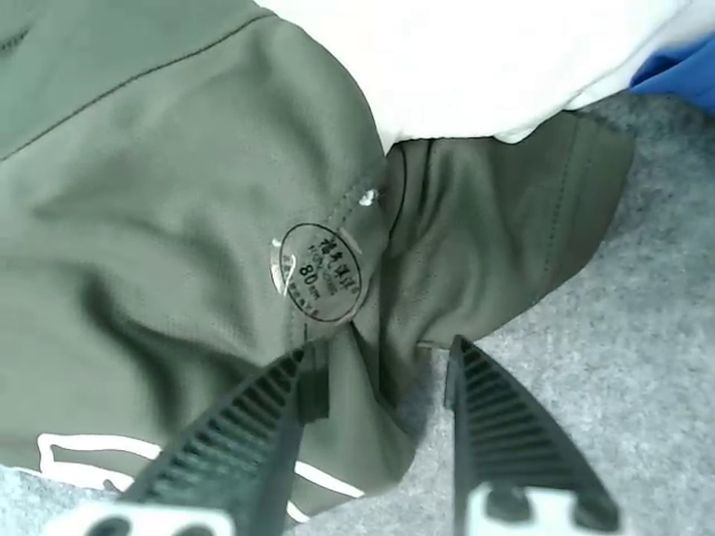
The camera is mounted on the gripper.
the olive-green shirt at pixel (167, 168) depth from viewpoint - 13.9 cm
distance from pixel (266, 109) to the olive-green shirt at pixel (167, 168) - 3.2 cm
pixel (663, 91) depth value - 15.2 cm
